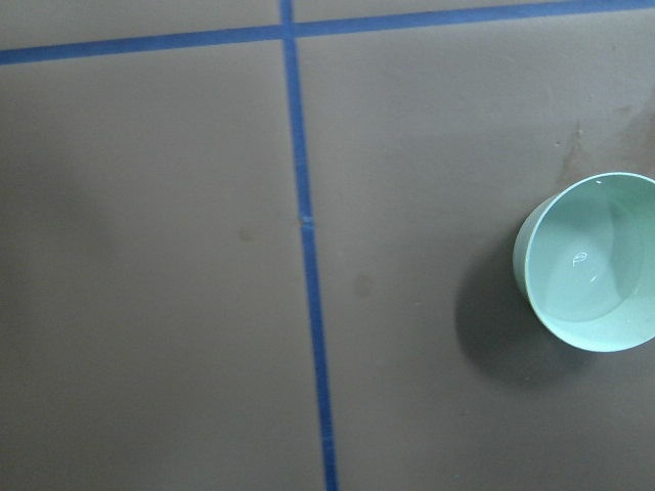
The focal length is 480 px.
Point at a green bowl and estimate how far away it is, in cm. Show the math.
Position in the image: (588, 261)
Opposite edges: (583, 179), (583, 349)
Span in the image = 349 - 179 = 170 px
Real span: about 12.0 cm
Depth = focal length * real span / span in the image = 480 * 12.0 / 170 = 33.9 cm
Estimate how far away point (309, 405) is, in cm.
35.4
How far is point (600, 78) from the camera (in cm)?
34.2
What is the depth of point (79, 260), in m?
0.335
